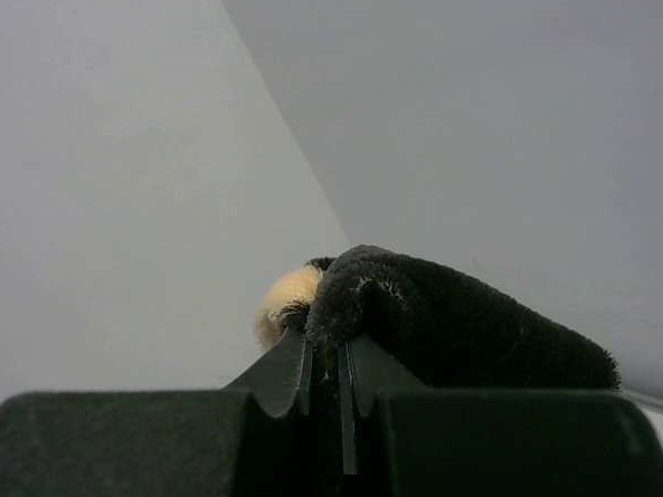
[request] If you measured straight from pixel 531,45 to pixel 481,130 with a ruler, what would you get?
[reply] Measured in 3D, the distance from pixel 531,45 to pixel 481,130 is 141 millimetres.
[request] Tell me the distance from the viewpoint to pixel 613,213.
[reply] Seen from the camera, pixel 613,213 lies at a depth of 573 millimetres.
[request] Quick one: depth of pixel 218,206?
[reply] The camera is separated from pixel 218,206 by 918 millimetres.
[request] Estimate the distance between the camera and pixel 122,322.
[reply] The camera depth at pixel 122,322 is 834 millimetres.
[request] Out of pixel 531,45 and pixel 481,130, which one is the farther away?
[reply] Comparing pixel 531,45 with pixel 481,130, the object at greater depth is pixel 481,130.
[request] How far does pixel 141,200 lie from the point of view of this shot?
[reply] The estimated depth of pixel 141,200 from the camera is 834 millimetres.
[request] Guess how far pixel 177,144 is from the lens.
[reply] The z-distance from the camera to pixel 177,144 is 862 millimetres.
